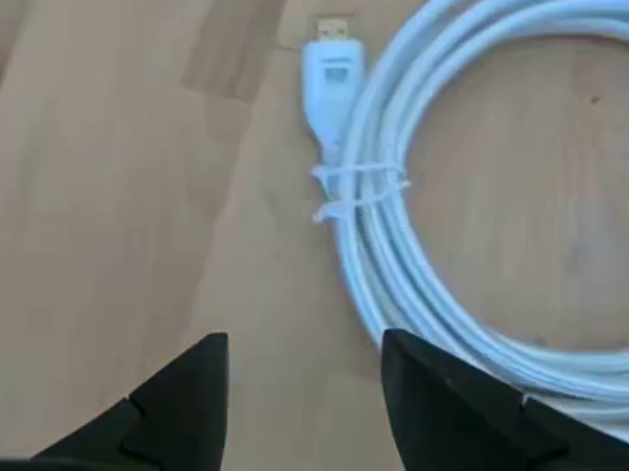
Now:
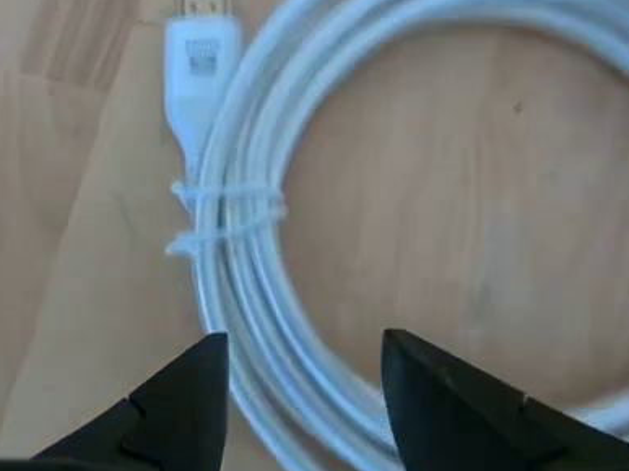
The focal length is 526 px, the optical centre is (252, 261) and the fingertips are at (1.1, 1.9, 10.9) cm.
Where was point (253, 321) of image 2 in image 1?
[388, 275]
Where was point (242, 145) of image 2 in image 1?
[374, 132]
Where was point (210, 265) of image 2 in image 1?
[351, 229]
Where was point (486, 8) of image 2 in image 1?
[566, 21]
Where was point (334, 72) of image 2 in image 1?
[442, 75]
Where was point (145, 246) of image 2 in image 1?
[289, 220]
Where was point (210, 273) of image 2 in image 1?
[351, 235]
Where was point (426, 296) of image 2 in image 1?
[529, 256]
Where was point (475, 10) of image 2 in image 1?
[556, 23]
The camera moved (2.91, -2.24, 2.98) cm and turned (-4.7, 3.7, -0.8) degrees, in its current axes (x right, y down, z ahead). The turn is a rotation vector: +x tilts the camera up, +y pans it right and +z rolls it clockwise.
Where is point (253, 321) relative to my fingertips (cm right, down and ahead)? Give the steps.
Match in image 1: (388, 275)
Lens distortion: small
Without the rotation = (388, 275) rotated by (4.7, -3.7, 0.8) degrees = (353, 234)
Parallax in x = 353 - 253 = 100 px
Pixels from centre = 353 - 252 = 101 px
Depth = (focal length · move right - pixels from centre · move ahead) / parallax = (526 · 2.91 - 101 · 2.98) / 100 = (1530.66 - 300.98) / 100 = 1229.68 / 100 = 12.3 cm
Right of the camera = (x - centre x) · depth / focal length = (253 - 252) · 12.3 / 526 = 0.0 cm
Down from the camera = (y - centre y) · depth / focal length = (321 - 261) · 12.3 / 526 = 1.4 cm
Offset = (right, down, depth) - fingertips = (0.0, 1.4, 12.3) - (1.1, 1.9, 10.9) = (-1.1, -0.5, 1.4) cm
Between the fingers? maybe
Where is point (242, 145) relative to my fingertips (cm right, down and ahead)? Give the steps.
Match in image 1: (374, 132)
Lens distortion: small
Without the rotation = (374, 132) rotated by (4.7, -3.7, 0.8) degrees = (343, 89)
Parallax in x = 343 - 242 = 101 px
Pixels from centre = 343 - 252 = 91 px
Depth = (focal length · move right - pixels from centre · move ahead) / parallax = (526 · 2.91 - 91 · 2.98) / 101 = (1530.66 - 271.18) / 101 = 1259.48 / 101 = 12.5 cm
Right of the camera = (x - centre x) · depth / focal length = (242 - 252) · 12.5 / 526 = -0.2 cm
Down from the camera = (y - centre y) · depth / focal length = (145 - 261) · 12.5 / 526 = -2.8 cm
Offset = (right, down, depth) - fingertips = (-0.2, -2.8, 12.5) - (1.1, 1.9, 10.9) = (-1.3, -4.7, 1.6) cm
Between the fingers? no
